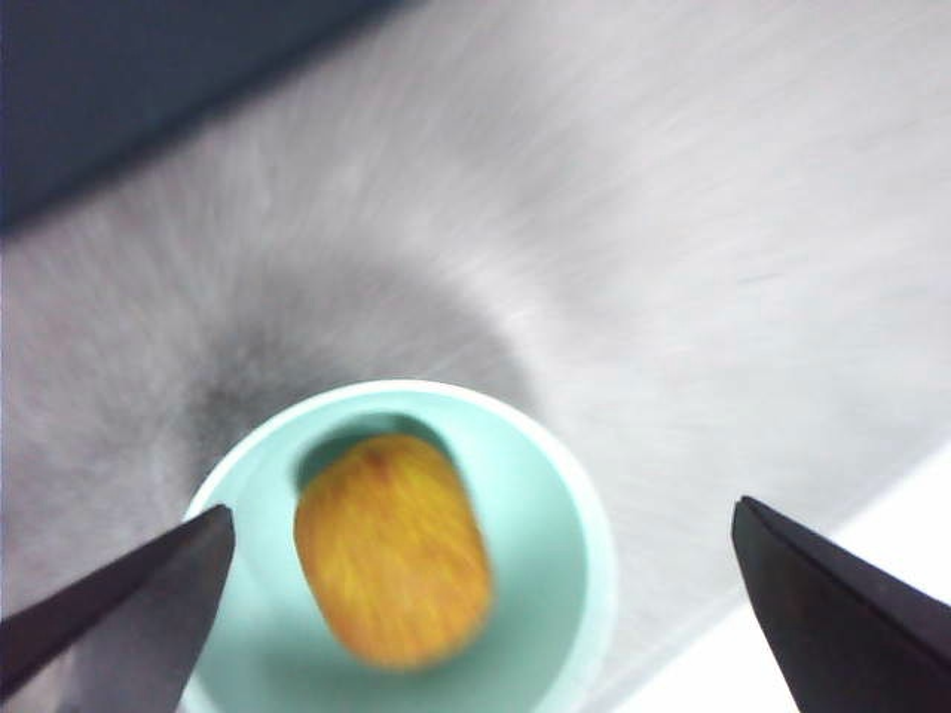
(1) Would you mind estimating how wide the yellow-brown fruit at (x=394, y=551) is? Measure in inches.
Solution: Probably around 2.2 in.
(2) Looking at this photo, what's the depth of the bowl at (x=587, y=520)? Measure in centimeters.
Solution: Looks like 21.3 cm.
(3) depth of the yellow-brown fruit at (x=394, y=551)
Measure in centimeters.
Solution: Looks like 20.5 cm.
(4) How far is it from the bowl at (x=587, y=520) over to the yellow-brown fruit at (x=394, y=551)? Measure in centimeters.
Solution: It comes to 6.1 cm.
